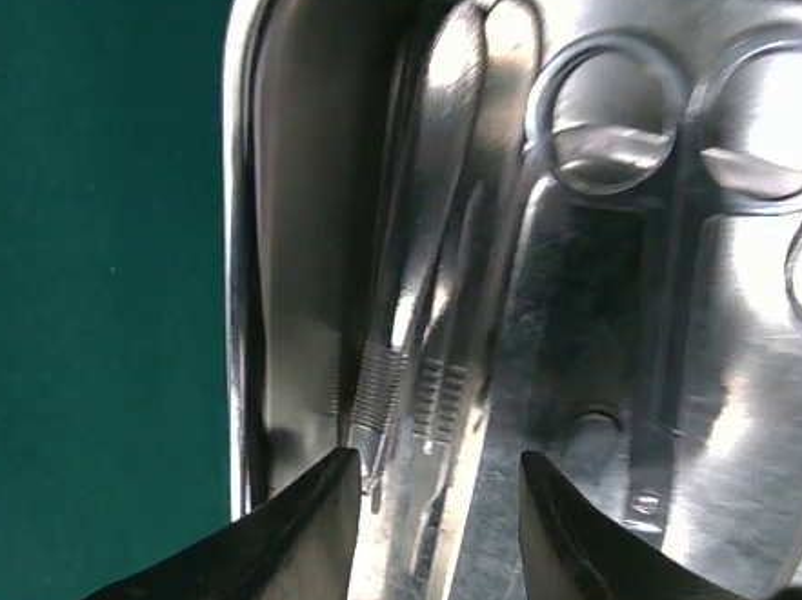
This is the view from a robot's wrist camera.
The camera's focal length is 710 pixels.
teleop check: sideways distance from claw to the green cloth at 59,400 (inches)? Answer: Probably 4.1 inches to the left.
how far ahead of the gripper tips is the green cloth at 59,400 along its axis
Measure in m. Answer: The green cloth at 59,400 is 0.037 meters ahead.
